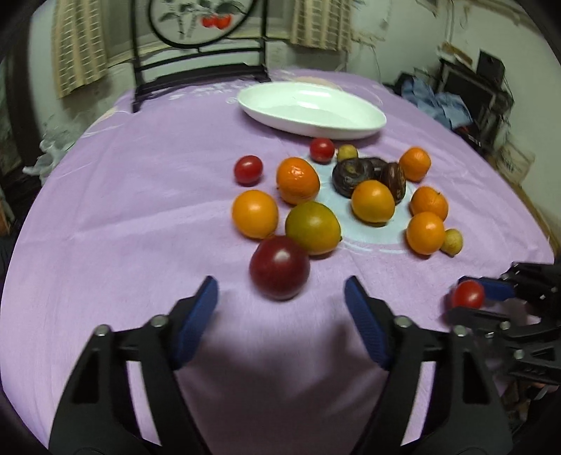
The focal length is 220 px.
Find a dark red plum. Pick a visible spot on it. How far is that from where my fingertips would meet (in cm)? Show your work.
Where the fingertips would meet: pixel (279, 278), depth ≈ 13.1 cm
Dark red plum: pixel (279, 267), depth ≈ 11.8 cm
Forward = object depth - fingertip depth = 11.8 - 13.1 = -1.3 cm
Right of the fingertips ≈ 0.0 cm
Down from the fingertips ≈ -0.9 cm
Distance = √(forward² + right² + down²) = √((-1.3)² + 0.0² + (-0.9)²) = 1.6 cm
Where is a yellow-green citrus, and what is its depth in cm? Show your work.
Pixel: (312, 228)
Edges: (292, 208), (336, 246)
Apparent size = √((336 - 292)² + (246 - 208)²) = 58 px
Actual size ≈ 4.1 cm
Depth = focal length · actual size / apparent size = 220 · 4.1 / 58 = 15.6 cm
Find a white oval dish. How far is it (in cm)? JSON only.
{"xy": [311, 110], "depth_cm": 35.6}
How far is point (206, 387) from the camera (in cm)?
9.2
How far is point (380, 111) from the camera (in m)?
0.32
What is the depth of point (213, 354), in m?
0.11
